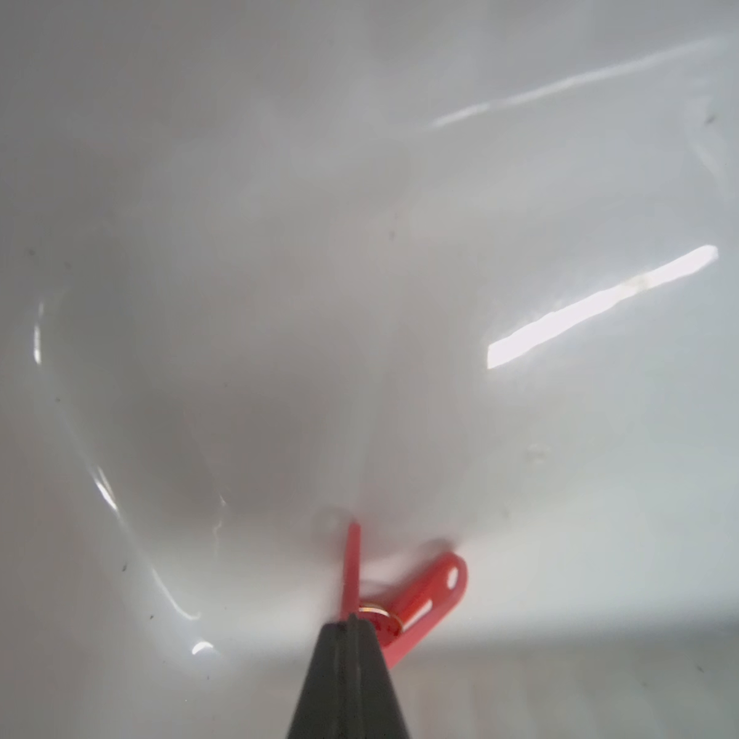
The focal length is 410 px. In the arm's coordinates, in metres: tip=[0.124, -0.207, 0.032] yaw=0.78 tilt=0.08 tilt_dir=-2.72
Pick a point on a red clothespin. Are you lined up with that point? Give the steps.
Red clothespin: pixel (411, 614)
Spot straight below the gripper: (321, 537)
Error right in the image ≈ 0.026 m
Error up in the image ≈ -0.025 m
Image right, in the arm's axes = (cos(yaw), sin(yaw)) = (cos(0.78), sin(0.78)) = (0.711, 0.703)
Image up, in the arm's axes = (-sin(yaw), cos(yaw)) = (-0.703, 0.711)
Move = error right × image right + error up × image up = 0.026 × (0.711, 0.703) + (-0.025) × (-0.703, 0.711) = (0.036, 0.001) m
Target = tip + move = (0.124, -0.207) + (0.036, 0.001) = (0.160, -0.206) m
Distance to move = √(0.036² + 0.001²) = 0.036 m
Lined up (within 0.02 m)? 0.036 ≥ 0.02, so no
